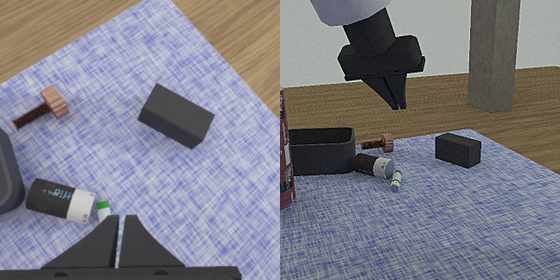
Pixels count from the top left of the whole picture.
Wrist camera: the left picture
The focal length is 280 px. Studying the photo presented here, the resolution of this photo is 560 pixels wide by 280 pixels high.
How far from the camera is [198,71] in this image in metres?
0.304

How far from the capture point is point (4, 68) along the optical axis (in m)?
1.026

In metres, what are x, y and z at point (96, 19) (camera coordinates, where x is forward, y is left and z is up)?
(1.141, 0.175, 0.484)

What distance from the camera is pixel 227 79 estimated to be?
307 millimetres

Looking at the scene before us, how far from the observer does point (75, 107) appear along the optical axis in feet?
0.893

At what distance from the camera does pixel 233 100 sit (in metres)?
0.301

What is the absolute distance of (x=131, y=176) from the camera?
0.861 feet

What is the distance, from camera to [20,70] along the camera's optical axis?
1.034 metres

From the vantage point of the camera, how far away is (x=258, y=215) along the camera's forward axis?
271mm

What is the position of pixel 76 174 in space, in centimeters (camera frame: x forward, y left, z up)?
(25.5, 5.7, -3.1)
